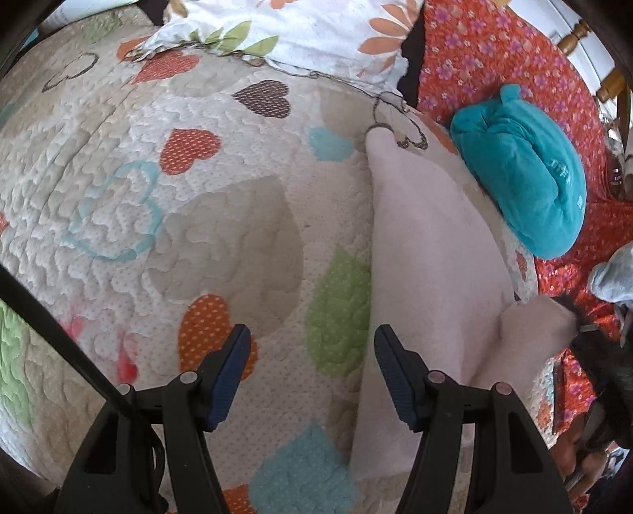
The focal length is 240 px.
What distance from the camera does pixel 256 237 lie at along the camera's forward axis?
171mm

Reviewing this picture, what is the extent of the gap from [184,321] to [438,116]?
1.825ft

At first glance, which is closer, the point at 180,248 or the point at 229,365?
the point at 229,365

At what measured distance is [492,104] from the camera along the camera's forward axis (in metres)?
0.286

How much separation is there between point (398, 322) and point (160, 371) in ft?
0.491

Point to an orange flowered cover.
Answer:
(494, 59)

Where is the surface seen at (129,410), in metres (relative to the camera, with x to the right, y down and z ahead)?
(-0.062, 0.049, 0.052)

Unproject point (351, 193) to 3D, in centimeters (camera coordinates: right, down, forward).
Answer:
(3.5, -6.6, 21.5)

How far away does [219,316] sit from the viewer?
0.142 m

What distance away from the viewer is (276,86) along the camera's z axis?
0.238 meters

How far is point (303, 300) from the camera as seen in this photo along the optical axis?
165 millimetres

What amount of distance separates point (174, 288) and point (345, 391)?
13.3 centimetres

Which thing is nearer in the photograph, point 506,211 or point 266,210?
point 266,210

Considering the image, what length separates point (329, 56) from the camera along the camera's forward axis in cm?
24.5

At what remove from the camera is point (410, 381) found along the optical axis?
0.072m

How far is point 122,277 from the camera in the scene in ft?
0.410

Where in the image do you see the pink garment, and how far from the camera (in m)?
[427,245], 0.163 m

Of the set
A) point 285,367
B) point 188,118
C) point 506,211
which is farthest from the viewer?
point 506,211

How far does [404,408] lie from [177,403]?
0.076 metres
